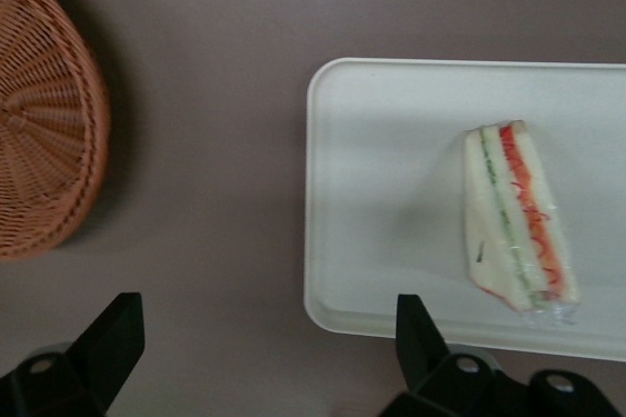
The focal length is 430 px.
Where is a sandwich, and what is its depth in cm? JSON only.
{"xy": [517, 218], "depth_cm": 31.5}
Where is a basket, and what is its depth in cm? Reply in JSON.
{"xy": [15, 156], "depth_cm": 42.1}
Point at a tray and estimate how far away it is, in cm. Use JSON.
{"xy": [393, 199], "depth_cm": 39.2}
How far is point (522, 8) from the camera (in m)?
0.336
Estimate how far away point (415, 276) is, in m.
0.409
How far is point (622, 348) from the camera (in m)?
0.396
